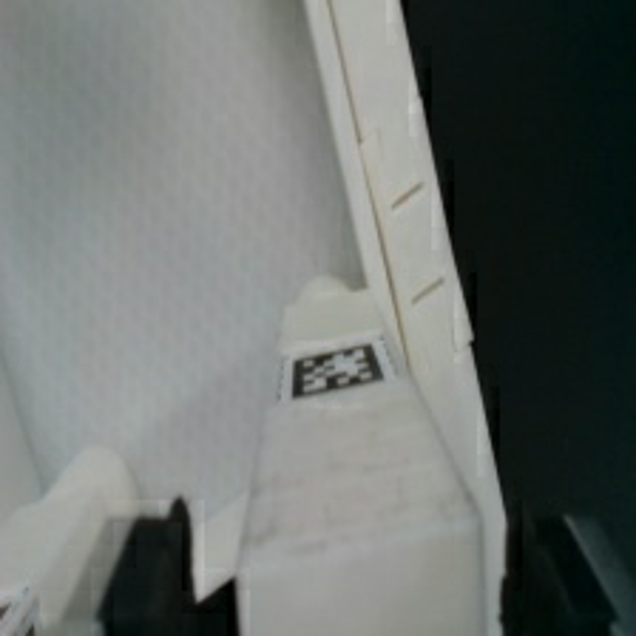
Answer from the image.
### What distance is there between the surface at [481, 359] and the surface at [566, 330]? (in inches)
About 1.4in.

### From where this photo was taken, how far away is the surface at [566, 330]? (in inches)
About 7.4in.

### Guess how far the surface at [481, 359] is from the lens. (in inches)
About 7.4in.

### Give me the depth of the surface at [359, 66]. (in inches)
About 5.8in.

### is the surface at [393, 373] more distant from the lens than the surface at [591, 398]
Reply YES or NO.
NO.

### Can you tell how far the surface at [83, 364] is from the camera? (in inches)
About 7.2in.

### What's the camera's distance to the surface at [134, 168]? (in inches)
About 6.9in.

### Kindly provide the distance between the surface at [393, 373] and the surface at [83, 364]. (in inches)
About 5.6in.

